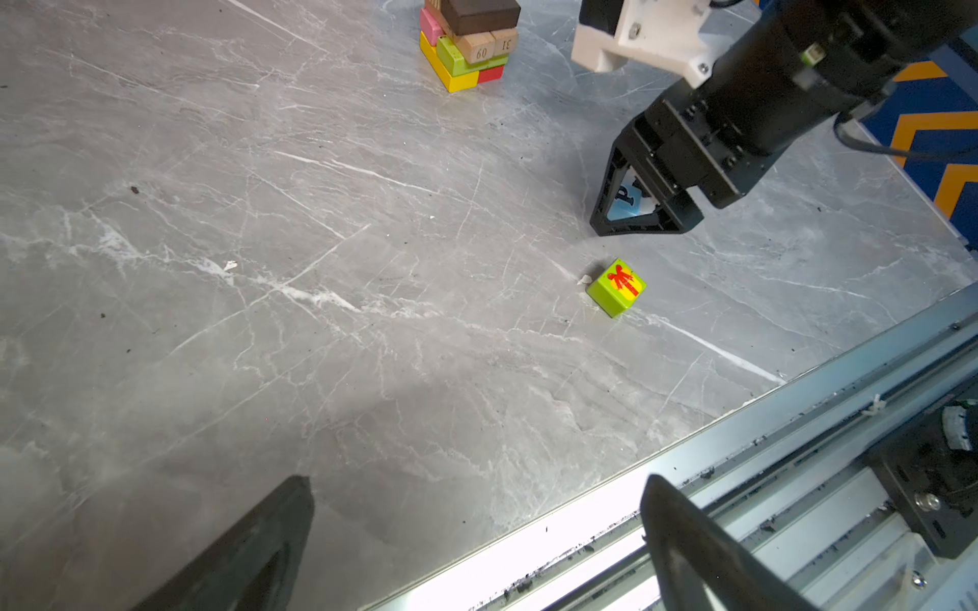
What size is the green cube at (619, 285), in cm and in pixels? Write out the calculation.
True size ≈ 3.4 cm
Edge pixels: (600, 305), (633, 272)
Size in the image = √((633 - 600)² + (305 - 272)²) = 47 px
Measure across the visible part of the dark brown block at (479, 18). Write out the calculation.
True size ≈ 6.3 cm
Edge pixels: (444, 18), (518, 18)
Size in the image = 518 - 444 = 74 px
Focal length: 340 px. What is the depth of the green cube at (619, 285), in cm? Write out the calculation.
Distance = focal length · true size / size in the image = 340 · 3.4 / 47 = 24.6 cm
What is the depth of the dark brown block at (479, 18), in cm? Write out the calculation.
Distance = focal length · true size / size in the image = 340 · 6.3 / 74 = 28.9 cm
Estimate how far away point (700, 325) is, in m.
0.274
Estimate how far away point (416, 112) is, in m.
0.300
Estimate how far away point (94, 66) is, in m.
0.257
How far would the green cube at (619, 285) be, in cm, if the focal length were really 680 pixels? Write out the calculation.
Distance = focal length · true size / size in the image = 680 · 3.4 / 47 = 49.2 cm
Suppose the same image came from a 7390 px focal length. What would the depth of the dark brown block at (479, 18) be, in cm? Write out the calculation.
Distance = focal length · true size / size in the image = 7390 · 6.3 / 74 = 629.1 cm
